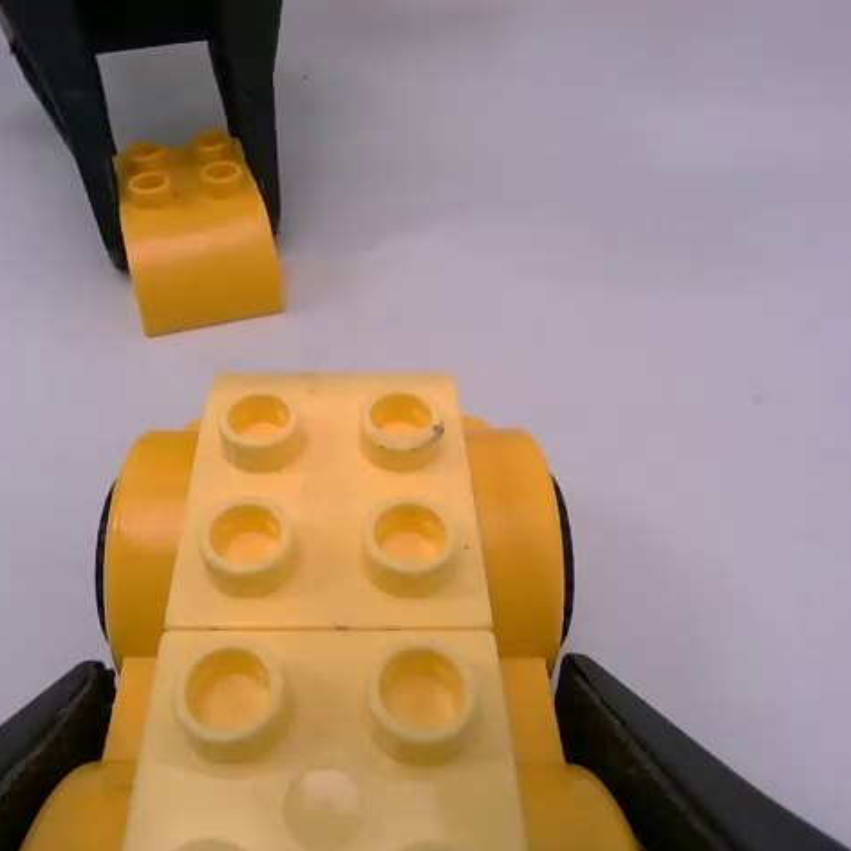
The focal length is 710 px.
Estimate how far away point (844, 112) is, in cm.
22.5
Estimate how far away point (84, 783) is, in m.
0.069
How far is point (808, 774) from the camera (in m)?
0.096
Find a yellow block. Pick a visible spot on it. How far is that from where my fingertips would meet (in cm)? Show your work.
Where the fingertips would meet: at (336, 701), depth ≈ 9.5 cm
Yellow block: at (194, 221), depth ≈ 15.5 cm
Ahead = object depth - fingertip depth = 15.5 - 9.5 = 6.0 cm
Right of the fingertips ≈ -3.1 cm
Down from the fingertips ≈ -8.3 cm
Distance = √(ahead² + right² + down²) = √(6.0² + (-3.1)² + (-8.3)²) = 10.7 cm
